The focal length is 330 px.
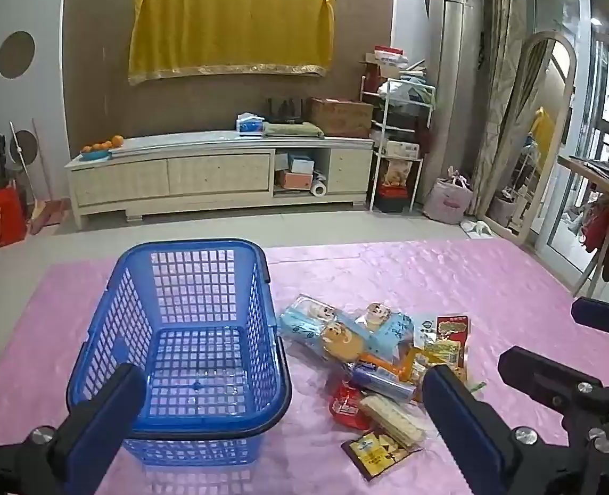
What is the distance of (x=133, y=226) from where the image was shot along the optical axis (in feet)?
4.99

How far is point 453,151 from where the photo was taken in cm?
180.8

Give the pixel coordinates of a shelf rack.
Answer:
(398, 158)

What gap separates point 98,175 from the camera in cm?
139.2

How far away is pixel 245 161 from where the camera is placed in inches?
61.07

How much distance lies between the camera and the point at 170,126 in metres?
1.67

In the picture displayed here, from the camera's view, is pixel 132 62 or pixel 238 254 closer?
pixel 238 254

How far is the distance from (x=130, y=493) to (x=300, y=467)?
172 millimetres

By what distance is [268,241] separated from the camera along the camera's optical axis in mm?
1458

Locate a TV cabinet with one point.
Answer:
(219,173)

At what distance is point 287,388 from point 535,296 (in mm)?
570

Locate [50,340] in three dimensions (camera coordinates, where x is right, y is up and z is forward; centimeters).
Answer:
(-36.6, -13.1, 35.4)

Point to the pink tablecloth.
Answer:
(383, 274)

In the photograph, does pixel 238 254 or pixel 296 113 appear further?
pixel 296 113

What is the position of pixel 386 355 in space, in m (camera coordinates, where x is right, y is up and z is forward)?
(0.102, -0.131, 0.377)

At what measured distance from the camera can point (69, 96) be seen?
1369mm

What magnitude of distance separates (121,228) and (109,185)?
9.29 inches

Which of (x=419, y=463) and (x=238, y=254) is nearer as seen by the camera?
(x=419, y=463)

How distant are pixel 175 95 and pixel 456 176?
5.580 ft

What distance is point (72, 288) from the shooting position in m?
0.46

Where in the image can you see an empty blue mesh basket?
(191,284)
